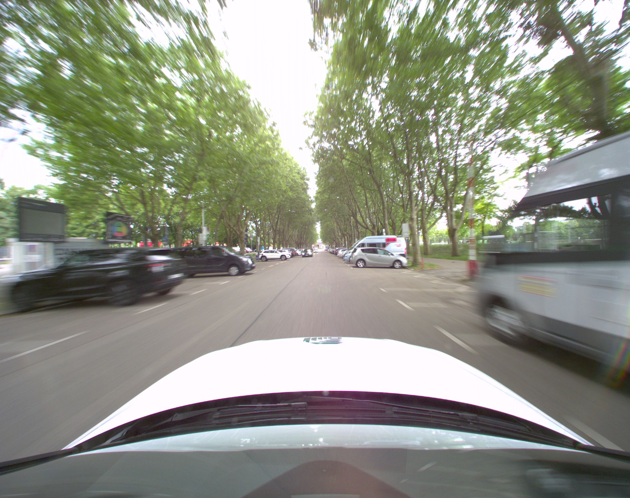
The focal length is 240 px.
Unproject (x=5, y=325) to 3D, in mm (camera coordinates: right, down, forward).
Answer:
(-7476, 1840, 5608)

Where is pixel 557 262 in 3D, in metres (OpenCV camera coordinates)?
(3.01, 0.18, 2.98)

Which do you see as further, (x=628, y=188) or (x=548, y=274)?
(x=548, y=274)

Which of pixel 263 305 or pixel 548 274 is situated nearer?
pixel 548 274

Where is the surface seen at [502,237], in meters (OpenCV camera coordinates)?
(3.08, -0.16, 3.98)

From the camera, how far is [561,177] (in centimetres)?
297

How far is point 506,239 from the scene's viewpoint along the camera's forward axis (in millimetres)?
3877

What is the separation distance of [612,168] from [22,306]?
510 inches

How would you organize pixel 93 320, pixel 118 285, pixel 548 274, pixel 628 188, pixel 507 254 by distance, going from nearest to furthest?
pixel 628 188 < pixel 548 274 < pixel 507 254 < pixel 93 320 < pixel 118 285

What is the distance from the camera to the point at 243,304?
6.63m

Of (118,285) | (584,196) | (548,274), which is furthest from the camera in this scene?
(118,285)

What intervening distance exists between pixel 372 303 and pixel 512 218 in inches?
148

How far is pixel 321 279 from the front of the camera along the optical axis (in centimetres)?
1160

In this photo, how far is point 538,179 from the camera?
326 centimetres

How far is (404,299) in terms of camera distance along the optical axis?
7080mm

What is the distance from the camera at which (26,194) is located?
136 ft

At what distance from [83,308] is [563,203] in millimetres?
11166

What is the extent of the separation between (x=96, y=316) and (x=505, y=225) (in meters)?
9.26

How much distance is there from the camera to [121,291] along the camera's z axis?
7.03 m

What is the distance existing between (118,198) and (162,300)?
76.1 ft

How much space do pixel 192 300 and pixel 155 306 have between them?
3.25 feet

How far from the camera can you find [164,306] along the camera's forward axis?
6744 millimetres

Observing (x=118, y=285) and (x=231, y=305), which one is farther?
(x=118, y=285)
